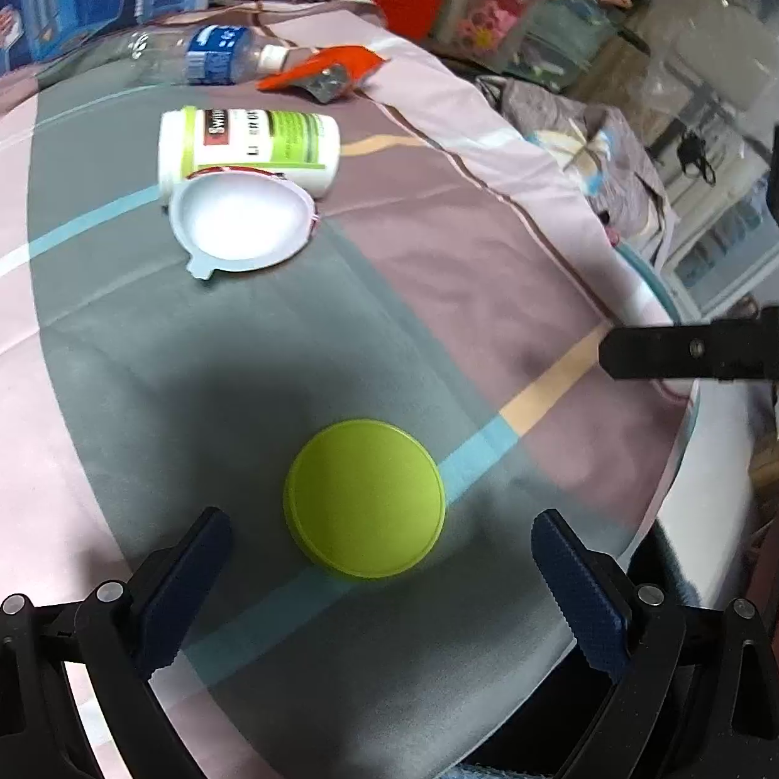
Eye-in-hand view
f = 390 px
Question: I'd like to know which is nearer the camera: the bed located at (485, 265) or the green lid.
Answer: green lid

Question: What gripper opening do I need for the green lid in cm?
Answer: 5.4

